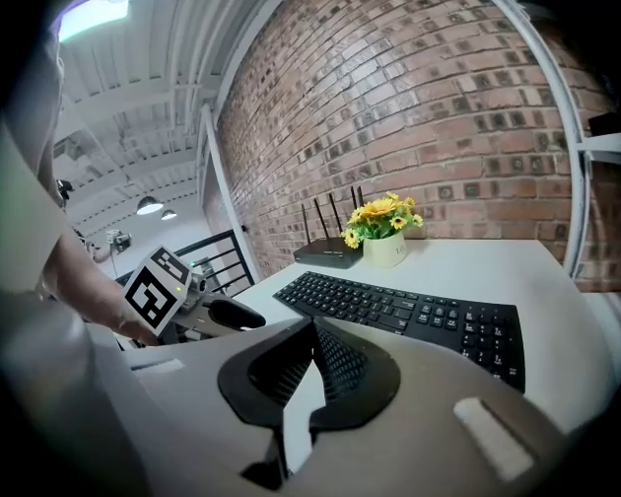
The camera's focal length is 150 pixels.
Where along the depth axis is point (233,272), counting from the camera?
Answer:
1794 mm
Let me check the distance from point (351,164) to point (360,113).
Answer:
193 mm
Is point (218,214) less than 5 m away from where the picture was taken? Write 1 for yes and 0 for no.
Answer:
1
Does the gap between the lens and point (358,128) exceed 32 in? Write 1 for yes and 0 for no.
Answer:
0
